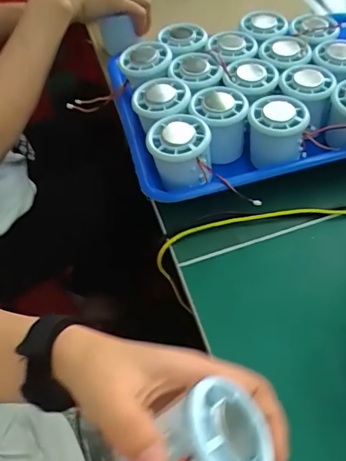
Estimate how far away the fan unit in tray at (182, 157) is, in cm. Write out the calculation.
Edges: (178, 114), (178, 190)
Real size ≈ 7.0 cm
Size in pixels = 190 - 114 = 76 px
Focal length ≈ 430 px
Depth = focal length * real size / size in pixels = 430 * 7.0 / 76 = 39.6 cm
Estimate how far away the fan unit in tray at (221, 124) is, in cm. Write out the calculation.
Edges: (218, 86), (218, 164)
Real size ≈ 7.8 cm
Size in pixels = 164 - 86 = 78 px
Depth = focal length * real size / size in pixels = 430 * 7.8 / 78 = 43.0 cm
